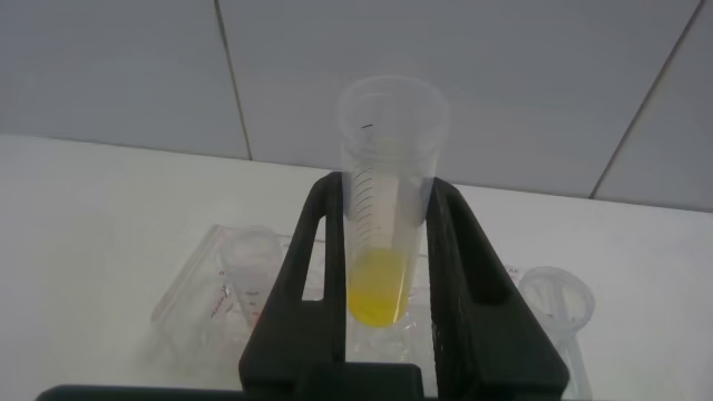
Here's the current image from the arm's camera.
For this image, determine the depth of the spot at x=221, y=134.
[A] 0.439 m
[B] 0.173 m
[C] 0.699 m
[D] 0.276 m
[A]

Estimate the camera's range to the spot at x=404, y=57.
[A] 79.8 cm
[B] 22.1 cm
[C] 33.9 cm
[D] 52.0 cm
[C]

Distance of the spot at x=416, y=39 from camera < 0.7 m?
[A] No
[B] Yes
[B]

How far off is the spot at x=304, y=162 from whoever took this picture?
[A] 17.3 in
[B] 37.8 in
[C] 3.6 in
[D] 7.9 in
[A]

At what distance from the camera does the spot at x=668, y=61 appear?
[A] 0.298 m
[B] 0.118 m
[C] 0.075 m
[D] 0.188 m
[A]

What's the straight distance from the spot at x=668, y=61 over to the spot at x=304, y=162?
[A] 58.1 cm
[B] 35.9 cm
[B]

